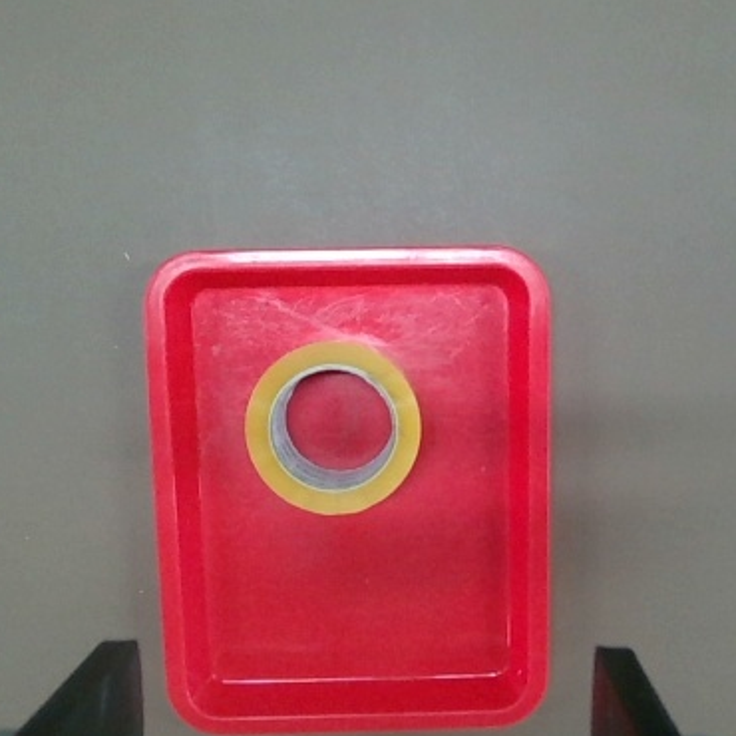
Which direction and how far sideways to align the fingertips with the tape at [321, 490] (cm)?

left: 5.2

What's the remaining forward stroke to the tape at [321, 490] (cm)? Just the number.

32.7

Is the plain red tray at [394, 615] less than 70 cm away from the gripper tips or not?

Yes

